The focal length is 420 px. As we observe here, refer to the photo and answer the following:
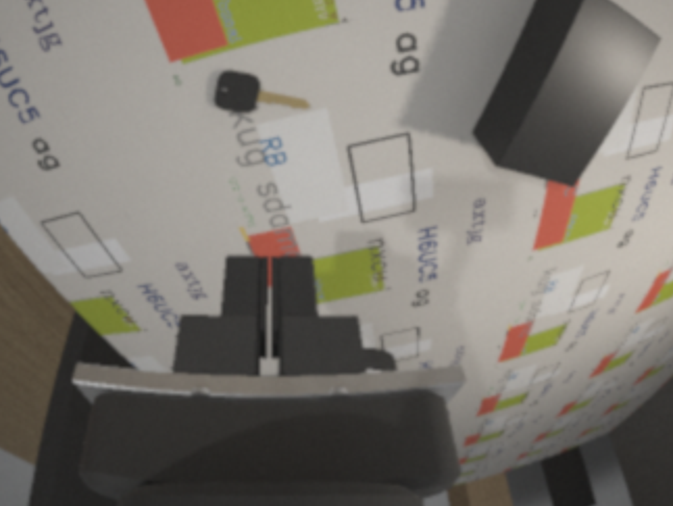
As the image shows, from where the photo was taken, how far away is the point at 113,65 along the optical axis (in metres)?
0.182

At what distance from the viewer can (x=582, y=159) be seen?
0.740 feet

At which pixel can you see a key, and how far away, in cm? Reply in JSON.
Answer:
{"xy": [248, 94], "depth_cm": 20.6}

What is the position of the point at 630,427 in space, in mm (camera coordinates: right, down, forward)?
(1031, 637, 1159)

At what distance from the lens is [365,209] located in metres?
0.282

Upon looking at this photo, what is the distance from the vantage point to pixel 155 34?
17.5cm

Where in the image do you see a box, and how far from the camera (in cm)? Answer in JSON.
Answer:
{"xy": [563, 82], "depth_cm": 18.5}

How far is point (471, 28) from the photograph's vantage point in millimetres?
195

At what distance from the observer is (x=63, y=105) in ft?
0.630

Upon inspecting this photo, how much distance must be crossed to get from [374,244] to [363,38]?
0.154 metres

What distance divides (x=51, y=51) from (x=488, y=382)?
61.1cm

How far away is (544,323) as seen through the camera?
0.457m

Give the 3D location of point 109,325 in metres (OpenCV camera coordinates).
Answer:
(-0.210, 0.074, 0.353)

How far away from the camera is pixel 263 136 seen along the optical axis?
0.230m
